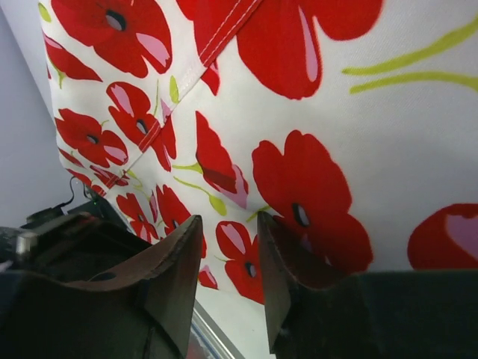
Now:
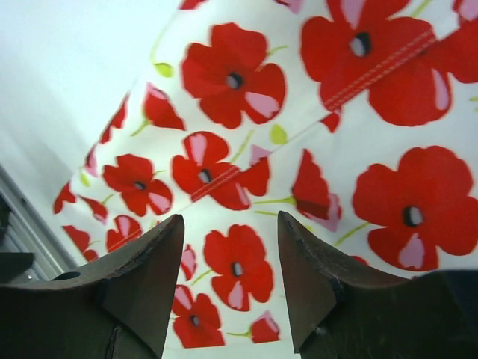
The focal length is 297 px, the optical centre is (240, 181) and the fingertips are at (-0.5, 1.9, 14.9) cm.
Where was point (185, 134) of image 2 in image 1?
[104, 85]
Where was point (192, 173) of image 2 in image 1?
[131, 124]
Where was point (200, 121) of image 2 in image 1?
[109, 71]
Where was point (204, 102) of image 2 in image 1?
[99, 49]
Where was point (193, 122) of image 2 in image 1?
[103, 72]
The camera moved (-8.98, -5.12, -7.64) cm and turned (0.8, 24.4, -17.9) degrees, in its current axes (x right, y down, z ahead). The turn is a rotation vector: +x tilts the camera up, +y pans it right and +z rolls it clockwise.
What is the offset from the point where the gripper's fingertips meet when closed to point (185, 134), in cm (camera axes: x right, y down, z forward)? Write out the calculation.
Match in image 1: (104, 85)
Lens distortion: small
With the camera's turn undone = (104, 85) rotated by (-0.8, -24.4, 17.9) degrees = (-40, -16)
Shift in x = -40 - 185 = -225 px
Pixels from centre = -40 - 240 = -280 px
Depth = (focal length * move right - pixels from centre * move ahead) / shift = (297 * (-8.98) - (-280) * (-7.64)) / (-225) = (-2667.06 - 2139.2) / (-225) = -4806.26 / (-225) = 21.4 cm
Right of the camera = (x - centre x) * depth / focal length = (185 - 240) * 21.4 / 297 = -4.0 cm
Down from the camera = (y - centre y) * depth / focal length = (134 - 181) * 21.4 / 297 = -3.4 cm
Offset = (right, down, depth) - fingertips = (-4.0, -3.4, 21.4) - (-0.5, 1.9, 14.9) = (-3.5, -5.3, 6.5) cm
If I closed now, would that point be between the fingertips? no
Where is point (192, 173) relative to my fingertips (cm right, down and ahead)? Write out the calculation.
Match in image 1: (131, 124)
Lens distortion: small
With the camera's turn undone = (131, 124) rotated by (-0.8, -24.4, 17.9) degrees = (-15, 49)
Shift in x = -15 - 192 = -207 px
Pixels from centre = -15 - 240 = -255 px
Depth = (focal length * move right - pixels from centre * move ahead) / shift = (297 * (-8.98) - (-255) * (-7.64)) / (-207) = (-2667.06 - 1948.2) / (-207) = -4615.26 / (-207) = 22.3 cm
Right of the camera = (x - centre x) * depth / focal length = (192 - 240) * 22.3 / 297 = -3.6 cm
Down from the camera = (y - centre y) * depth / focal length = (173 - 181) * 22.3 / 297 = -0.6 cm
Offset = (right, down, depth) - fingertips = (-3.6, -0.6, 22.3) - (-0.5, 1.9, 14.9) = (-3.1, -2.5, 7.4) cm
If I closed now, would that point be between the fingertips? no
